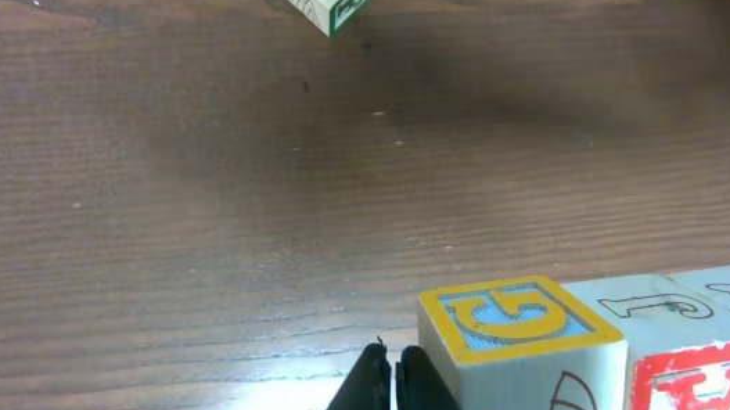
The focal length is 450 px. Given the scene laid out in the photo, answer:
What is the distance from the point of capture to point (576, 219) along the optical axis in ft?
0.763

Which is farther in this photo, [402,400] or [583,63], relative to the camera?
[583,63]

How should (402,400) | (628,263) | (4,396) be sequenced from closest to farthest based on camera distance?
(402,400) < (4,396) < (628,263)

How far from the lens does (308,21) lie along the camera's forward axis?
0.747 feet

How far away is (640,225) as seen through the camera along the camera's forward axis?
0.236m

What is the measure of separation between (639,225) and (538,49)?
0.365 feet

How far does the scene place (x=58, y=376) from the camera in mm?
204

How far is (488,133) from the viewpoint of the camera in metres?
0.232

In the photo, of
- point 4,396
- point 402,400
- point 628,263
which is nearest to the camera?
point 402,400

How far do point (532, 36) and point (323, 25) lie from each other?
0.370 ft

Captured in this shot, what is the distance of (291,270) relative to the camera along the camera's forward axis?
21.7 centimetres

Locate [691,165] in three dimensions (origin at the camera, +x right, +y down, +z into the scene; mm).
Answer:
(187, -23, 242)

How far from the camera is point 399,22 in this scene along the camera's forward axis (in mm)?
232

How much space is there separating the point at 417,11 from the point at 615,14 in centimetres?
11.6

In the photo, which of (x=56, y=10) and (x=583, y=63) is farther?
(x=583, y=63)

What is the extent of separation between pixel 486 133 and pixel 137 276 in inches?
7.16

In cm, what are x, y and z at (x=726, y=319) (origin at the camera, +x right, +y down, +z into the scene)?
(7.3, 2.3, 8.5)

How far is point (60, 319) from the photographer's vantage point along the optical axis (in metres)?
0.206

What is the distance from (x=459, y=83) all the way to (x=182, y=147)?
0.140m

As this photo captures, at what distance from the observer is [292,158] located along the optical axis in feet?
0.726

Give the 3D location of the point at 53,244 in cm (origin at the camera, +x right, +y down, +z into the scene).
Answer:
(-13.8, 1.8, 20.9)

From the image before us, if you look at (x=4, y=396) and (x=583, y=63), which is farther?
(x=583, y=63)

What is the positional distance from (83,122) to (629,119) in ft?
0.911
